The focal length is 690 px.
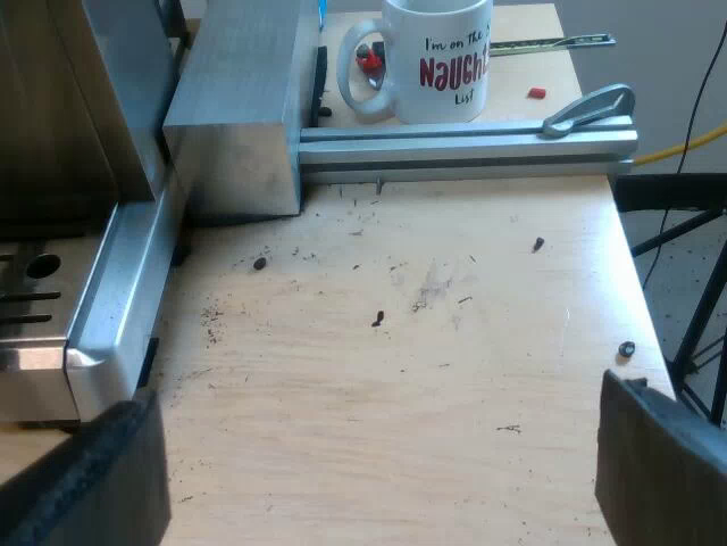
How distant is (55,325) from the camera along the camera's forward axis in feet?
1.180

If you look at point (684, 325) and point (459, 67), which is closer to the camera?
point (459, 67)

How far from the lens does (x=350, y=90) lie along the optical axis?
0.553 m

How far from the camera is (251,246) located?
48.2 centimetres

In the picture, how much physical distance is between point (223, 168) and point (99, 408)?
7.09 inches

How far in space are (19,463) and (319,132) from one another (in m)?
0.295

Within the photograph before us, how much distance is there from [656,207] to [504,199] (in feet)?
3.995

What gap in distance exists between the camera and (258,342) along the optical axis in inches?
16.61

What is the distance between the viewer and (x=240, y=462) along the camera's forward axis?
0.367m

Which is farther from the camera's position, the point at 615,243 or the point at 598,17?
the point at 598,17

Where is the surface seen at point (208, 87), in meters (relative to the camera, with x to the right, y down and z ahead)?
(-0.112, -0.134, 0.473)

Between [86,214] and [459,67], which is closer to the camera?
[86,214]

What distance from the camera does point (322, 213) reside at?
19.75 inches

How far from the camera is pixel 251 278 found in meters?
0.461

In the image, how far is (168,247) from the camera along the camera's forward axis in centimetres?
44.1

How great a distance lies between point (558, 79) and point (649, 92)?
815 mm

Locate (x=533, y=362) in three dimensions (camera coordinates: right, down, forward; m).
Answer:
(0.091, 0.044, 0.398)
